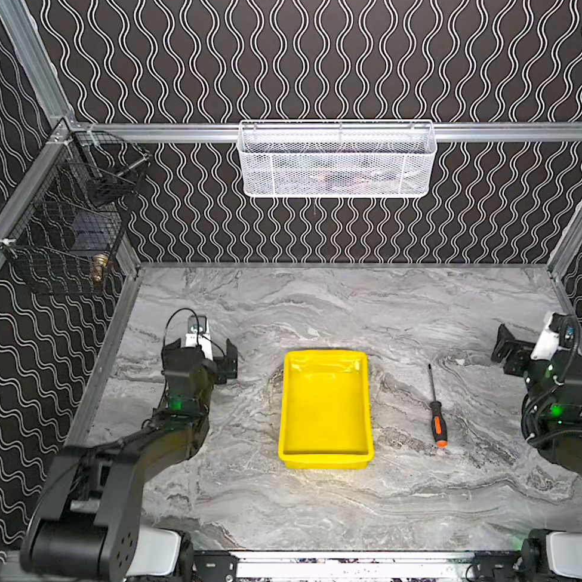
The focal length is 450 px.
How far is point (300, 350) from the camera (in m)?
1.057
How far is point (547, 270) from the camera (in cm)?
124.2
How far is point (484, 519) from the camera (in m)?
0.826
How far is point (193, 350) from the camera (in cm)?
73.3
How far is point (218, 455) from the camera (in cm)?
90.2
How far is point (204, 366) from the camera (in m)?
0.718
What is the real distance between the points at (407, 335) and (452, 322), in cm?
12.7
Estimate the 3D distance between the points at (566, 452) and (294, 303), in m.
0.700
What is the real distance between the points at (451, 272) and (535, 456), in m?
0.521
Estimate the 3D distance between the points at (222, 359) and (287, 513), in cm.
31.2
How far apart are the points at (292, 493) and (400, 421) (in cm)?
26.8
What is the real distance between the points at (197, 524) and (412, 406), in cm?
48.9
